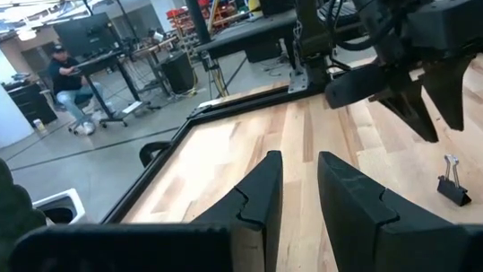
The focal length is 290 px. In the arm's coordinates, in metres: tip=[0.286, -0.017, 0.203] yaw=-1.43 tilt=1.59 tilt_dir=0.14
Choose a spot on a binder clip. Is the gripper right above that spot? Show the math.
Binder clip: pixel (449, 188)
Where the gripper would land: below the picture
Error right in the picture: about 0.144 m
Error up in the picture: about 0.182 m
Picture right, in the arm's axes = (cos(yaw), sin(yaw)) = (cos(-1.43), sin(-1.43)) = (0.140, -0.990)
Picture up, in the arm's axes = (-sin(yaw), cos(yaw)) = (0.990, 0.140)
Move = error right * picture right + error up * picture up = 0.144 * (0.140, -0.990) + 0.182 * (0.990, 0.140) = (0.200, -0.117) m
Target = tip + move = (0.286, -0.017) + (0.200, -0.117) = (0.486, -0.134) m
Distance to move = sqrt(0.200^2 + (-0.117)^2) = 0.232 m
Lined up (within 0.02 m)? 0.232 >= 0.02, so no
